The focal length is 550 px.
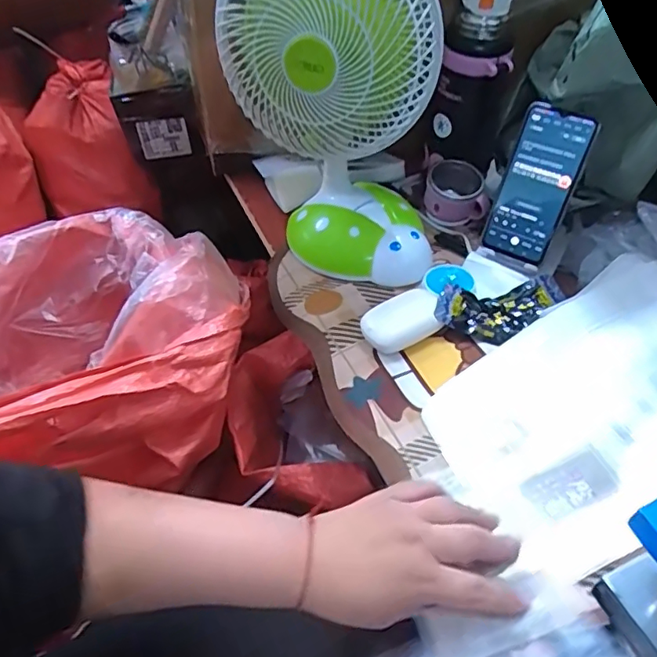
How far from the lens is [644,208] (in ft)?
1.780

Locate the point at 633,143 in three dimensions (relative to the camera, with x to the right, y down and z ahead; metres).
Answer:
(0.303, -0.183, 0.550)

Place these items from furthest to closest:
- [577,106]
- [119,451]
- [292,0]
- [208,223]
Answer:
[208,223], [577,106], [119,451], [292,0]

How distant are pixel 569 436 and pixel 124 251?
490 mm

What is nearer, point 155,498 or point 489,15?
point 155,498

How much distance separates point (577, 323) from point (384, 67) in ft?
0.984

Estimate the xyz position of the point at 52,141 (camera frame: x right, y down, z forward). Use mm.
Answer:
(-453, -307, 912)

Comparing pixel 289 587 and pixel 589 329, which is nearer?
pixel 289 587

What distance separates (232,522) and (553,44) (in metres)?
0.674

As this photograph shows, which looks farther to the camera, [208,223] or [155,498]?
[208,223]

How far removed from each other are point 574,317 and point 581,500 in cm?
18.1

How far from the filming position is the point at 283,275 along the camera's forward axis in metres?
0.672

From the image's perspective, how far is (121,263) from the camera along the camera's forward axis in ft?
2.021

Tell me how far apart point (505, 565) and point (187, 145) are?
0.731 meters

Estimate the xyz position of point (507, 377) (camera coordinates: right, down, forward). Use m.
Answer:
(0.170, 0.046, 0.527)

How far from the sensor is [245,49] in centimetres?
52.4

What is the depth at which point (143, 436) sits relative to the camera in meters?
0.505

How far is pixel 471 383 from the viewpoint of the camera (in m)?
0.529

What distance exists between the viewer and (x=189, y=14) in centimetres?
70.2

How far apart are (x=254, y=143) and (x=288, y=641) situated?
0.619m

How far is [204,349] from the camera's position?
0.527 meters

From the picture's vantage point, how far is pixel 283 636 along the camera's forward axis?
0.551m

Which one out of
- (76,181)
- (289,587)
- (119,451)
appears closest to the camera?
(289,587)
